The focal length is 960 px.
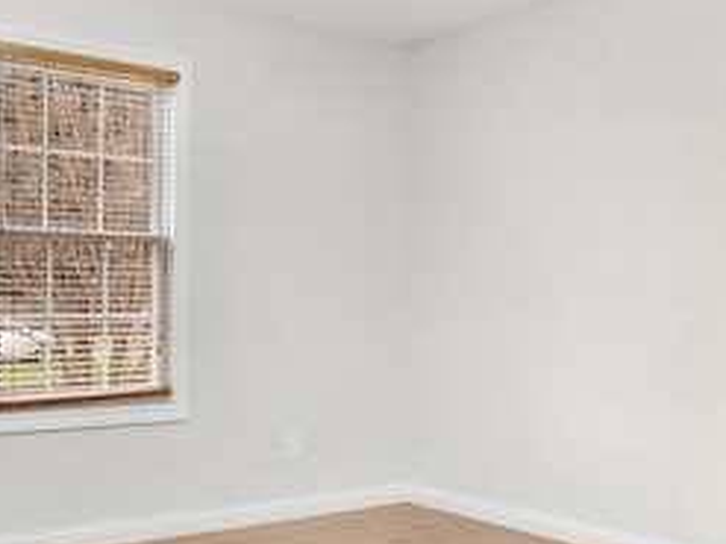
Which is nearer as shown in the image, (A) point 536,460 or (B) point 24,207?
(B) point 24,207

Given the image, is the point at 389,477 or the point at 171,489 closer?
the point at 171,489

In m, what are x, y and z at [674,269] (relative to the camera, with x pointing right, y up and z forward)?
(1.28, 0.00, 4.25)

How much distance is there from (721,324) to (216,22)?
2611mm

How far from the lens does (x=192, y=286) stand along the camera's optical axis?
447cm

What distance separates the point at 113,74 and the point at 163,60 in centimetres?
26

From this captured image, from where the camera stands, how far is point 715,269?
4109mm

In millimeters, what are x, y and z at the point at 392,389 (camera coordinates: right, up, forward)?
(143, -650, 5318)

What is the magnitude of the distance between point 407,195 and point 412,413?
3.93ft

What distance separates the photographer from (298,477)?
4883 millimetres

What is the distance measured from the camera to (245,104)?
4711mm

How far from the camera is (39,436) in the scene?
393 cm

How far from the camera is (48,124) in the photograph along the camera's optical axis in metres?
4.05

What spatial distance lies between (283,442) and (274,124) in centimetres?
160

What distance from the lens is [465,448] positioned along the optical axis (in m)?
5.05

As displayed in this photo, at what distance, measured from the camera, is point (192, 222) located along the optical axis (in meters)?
4.48

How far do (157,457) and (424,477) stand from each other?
5.27 feet

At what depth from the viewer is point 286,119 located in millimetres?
4876

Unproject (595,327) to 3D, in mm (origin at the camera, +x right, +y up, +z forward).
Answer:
(1025, -260, 4534)

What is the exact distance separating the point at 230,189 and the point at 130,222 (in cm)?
56

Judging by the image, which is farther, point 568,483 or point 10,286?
point 568,483
